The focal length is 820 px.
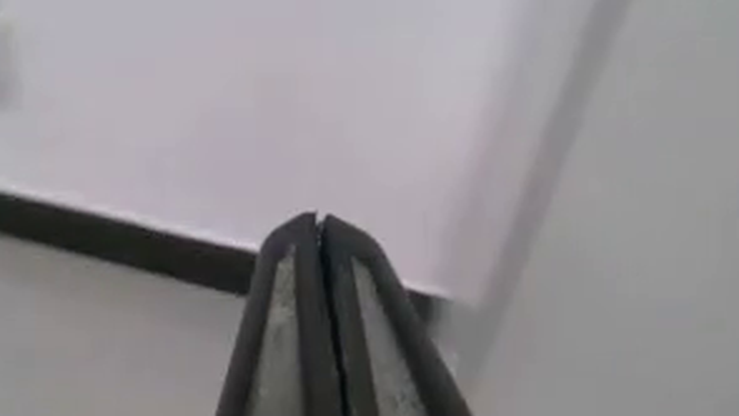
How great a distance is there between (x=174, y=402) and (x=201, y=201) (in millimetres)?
250

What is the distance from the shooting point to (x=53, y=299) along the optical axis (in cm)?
97.0

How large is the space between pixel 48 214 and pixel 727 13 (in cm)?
80.6

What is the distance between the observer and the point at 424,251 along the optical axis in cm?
99.7

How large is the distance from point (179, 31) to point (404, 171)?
292 millimetres

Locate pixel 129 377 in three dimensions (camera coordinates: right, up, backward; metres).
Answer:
(-0.283, -0.197, -0.908)

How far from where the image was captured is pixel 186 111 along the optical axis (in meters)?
0.93

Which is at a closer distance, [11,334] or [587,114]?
[587,114]

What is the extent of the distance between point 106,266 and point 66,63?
264 mm

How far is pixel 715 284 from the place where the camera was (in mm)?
624

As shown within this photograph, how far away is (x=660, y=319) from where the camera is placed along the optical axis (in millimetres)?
649

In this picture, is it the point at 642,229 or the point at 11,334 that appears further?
the point at 11,334

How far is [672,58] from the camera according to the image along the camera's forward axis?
0.53 metres

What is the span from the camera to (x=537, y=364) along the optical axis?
0.69 meters

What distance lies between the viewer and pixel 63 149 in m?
0.97

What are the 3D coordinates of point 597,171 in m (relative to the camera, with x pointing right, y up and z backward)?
(0.148, 0.023, -0.578)

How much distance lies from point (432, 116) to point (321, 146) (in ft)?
0.42

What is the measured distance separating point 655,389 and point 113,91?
64.2 centimetres

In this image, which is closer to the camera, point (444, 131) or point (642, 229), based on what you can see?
point (642, 229)

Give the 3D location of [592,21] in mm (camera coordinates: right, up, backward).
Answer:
(129, 110, -520)

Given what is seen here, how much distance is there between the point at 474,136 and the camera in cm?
90.0
